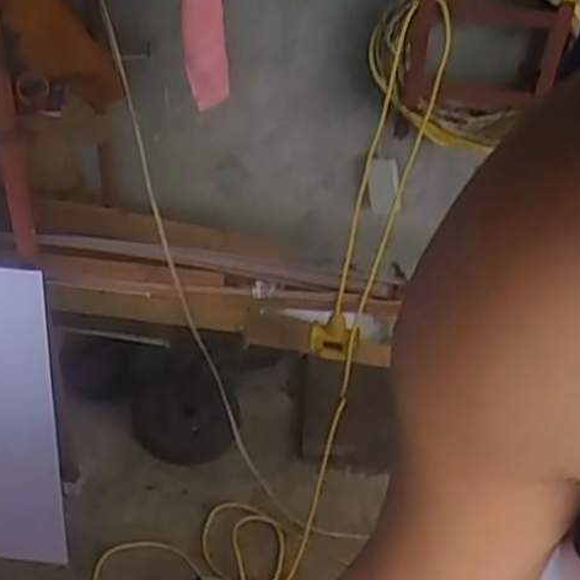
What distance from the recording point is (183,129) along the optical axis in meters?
1.547

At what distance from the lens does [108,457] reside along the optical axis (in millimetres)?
1613

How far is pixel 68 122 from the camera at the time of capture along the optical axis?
1.177 meters

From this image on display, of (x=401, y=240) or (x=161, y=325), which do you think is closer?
(x=161, y=325)

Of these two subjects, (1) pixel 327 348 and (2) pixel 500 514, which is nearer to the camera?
(2) pixel 500 514

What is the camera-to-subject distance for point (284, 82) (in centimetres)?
158.3

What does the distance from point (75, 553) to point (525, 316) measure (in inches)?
54.63

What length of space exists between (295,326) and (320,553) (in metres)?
0.435

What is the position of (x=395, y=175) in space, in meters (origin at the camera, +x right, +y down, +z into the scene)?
(0.211, -0.230, 1.633)

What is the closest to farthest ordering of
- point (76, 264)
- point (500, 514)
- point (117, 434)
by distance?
1. point (500, 514)
2. point (76, 264)
3. point (117, 434)

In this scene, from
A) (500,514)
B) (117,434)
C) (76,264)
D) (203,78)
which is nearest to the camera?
(500,514)

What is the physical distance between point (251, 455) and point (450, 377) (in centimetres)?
141.8

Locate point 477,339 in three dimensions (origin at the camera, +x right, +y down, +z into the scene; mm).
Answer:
(57, 15, 243)

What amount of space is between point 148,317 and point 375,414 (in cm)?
53.4

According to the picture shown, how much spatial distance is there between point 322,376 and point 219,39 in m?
0.819

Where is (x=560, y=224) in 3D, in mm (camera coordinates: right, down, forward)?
(75, -18, 226)

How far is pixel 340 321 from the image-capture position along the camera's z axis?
4.514ft

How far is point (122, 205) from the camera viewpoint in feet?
5.592

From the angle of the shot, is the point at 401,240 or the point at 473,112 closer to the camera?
the point at 473,112

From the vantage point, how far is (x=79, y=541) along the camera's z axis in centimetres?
146.6

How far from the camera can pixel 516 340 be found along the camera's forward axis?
23.4cm

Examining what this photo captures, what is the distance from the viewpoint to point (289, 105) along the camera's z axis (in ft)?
5.277

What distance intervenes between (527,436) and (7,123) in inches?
40.45
